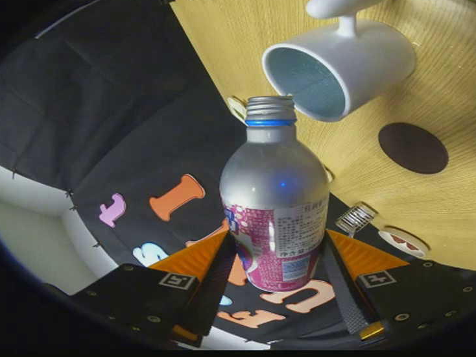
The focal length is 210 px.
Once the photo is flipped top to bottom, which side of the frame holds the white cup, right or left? right
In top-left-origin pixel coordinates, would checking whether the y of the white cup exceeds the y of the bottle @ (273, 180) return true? no
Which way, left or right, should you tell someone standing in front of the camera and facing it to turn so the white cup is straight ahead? left
